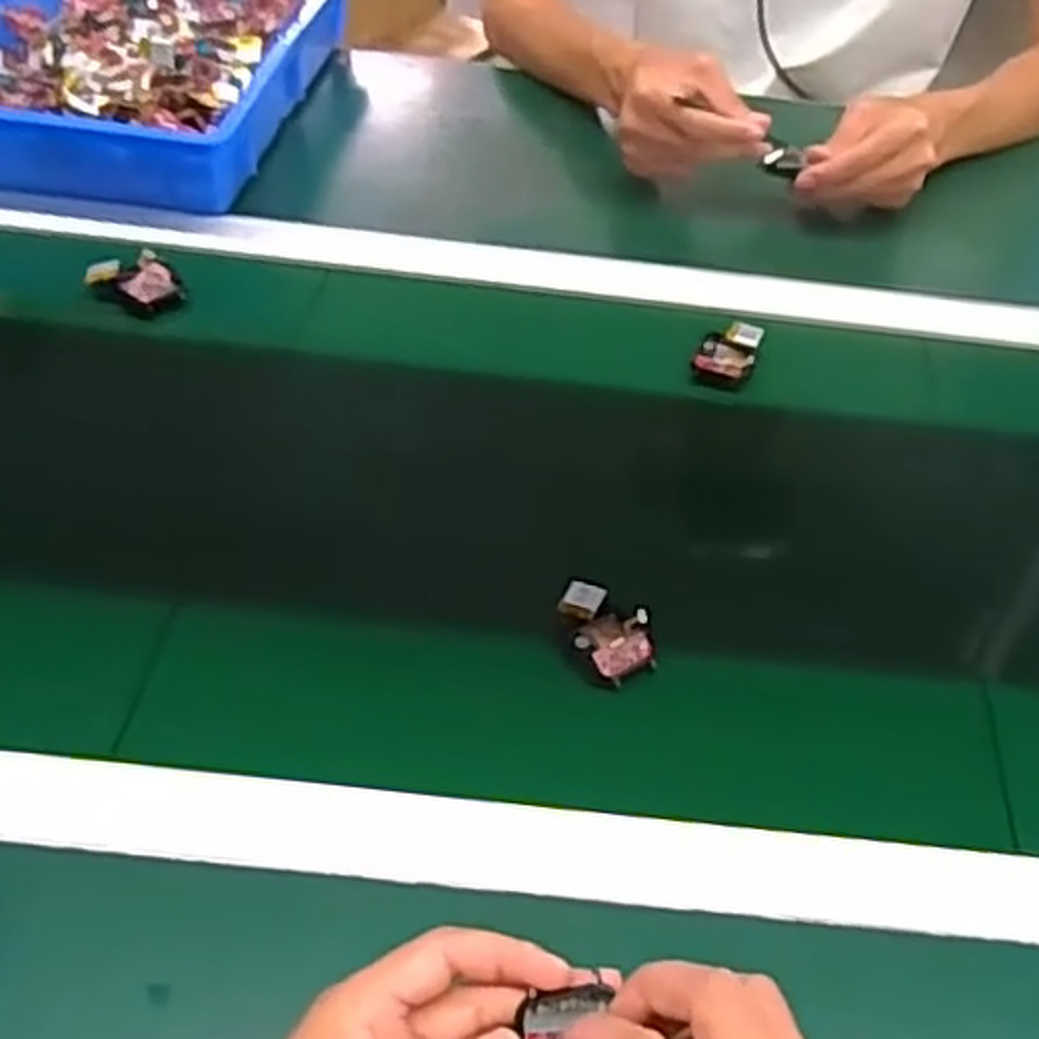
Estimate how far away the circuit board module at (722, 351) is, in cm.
73.0
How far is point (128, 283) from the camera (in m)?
0.71
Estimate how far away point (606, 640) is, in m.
0.56
